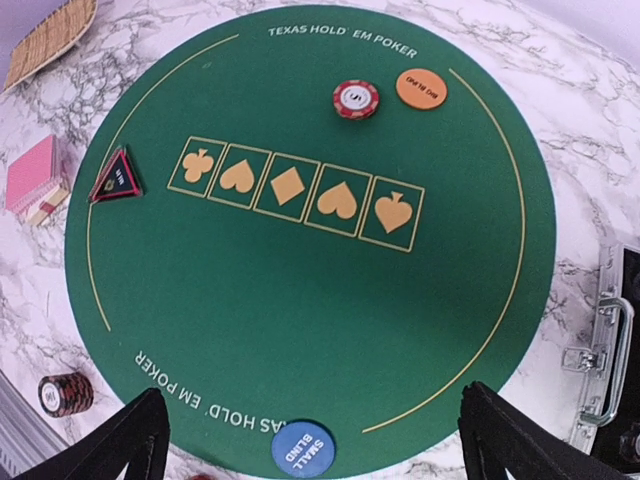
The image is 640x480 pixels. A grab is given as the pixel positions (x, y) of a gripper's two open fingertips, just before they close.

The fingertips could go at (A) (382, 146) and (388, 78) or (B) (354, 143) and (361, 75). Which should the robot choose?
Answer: B

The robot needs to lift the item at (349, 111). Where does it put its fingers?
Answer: [[323, 107], [387, 106]]

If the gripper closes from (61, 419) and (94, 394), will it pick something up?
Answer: Yes

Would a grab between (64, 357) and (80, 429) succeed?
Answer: Yes

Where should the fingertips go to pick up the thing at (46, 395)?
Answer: [[64, 363], [78, 424]]

